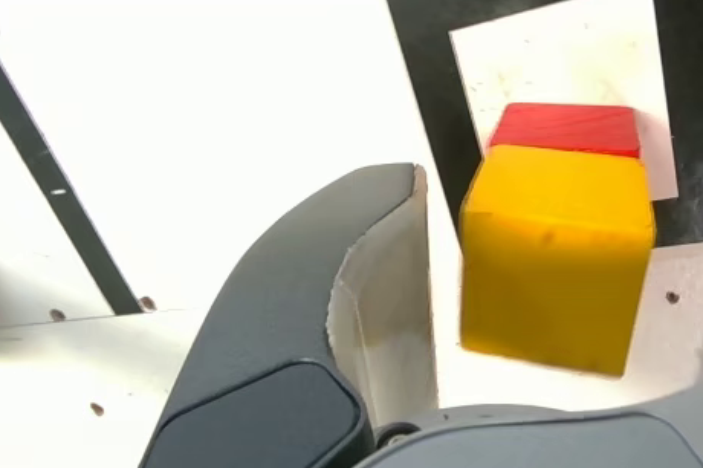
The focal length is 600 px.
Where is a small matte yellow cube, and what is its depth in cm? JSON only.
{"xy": [555, 259], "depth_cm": 13.1}
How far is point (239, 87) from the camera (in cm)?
22.1
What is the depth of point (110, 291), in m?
0.294
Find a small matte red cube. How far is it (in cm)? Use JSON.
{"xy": [563, 132], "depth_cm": 17.1}
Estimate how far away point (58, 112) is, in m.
0.250
